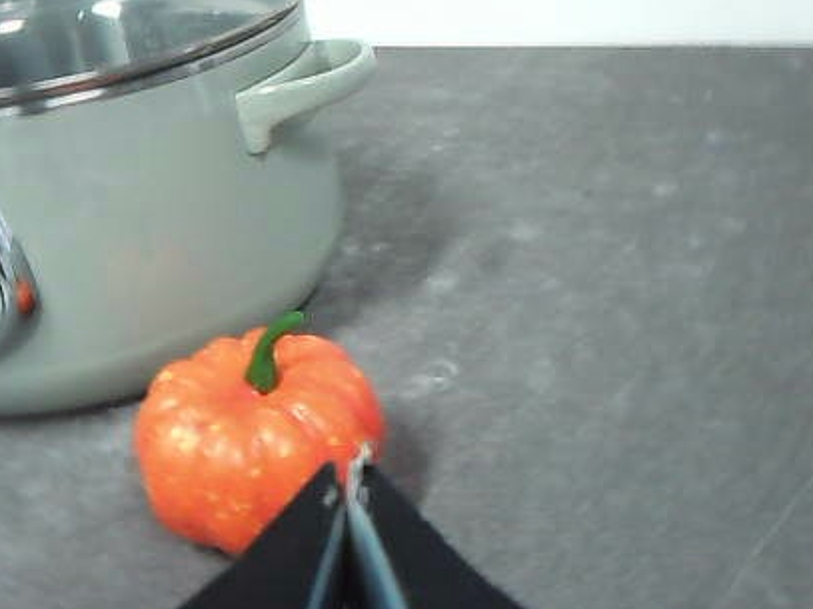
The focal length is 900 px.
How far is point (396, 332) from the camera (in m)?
0.41
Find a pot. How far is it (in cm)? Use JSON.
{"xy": [54, 216], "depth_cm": 31.7}
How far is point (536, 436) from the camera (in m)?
0.33
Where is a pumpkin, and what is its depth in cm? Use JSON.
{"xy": [242, 444], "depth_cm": 27.5}
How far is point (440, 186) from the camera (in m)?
0.54
